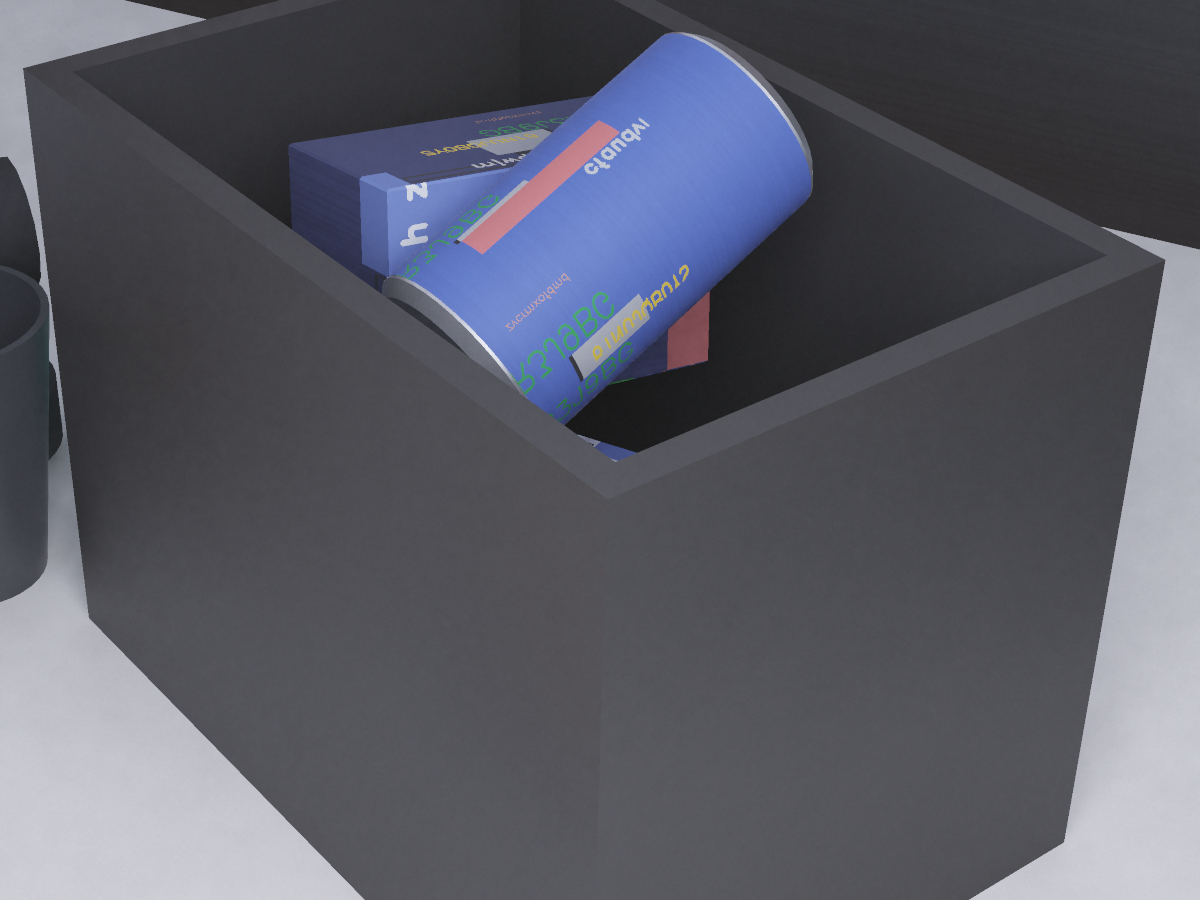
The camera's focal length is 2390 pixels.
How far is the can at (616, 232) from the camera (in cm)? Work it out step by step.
Actual size ≈ 6.5 cm
Edges: (536, 146), (688, 310)
Size in pixels = sqrt((688 - 536)^2 + (310 - 146)^2) = 224 px
Distance from the camera = focal length * actual size / size in pixels = 2390 * 6.5 / 224 = 69.4 cm
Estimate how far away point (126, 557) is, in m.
0.830
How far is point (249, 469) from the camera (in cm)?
72.3
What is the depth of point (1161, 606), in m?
0.902
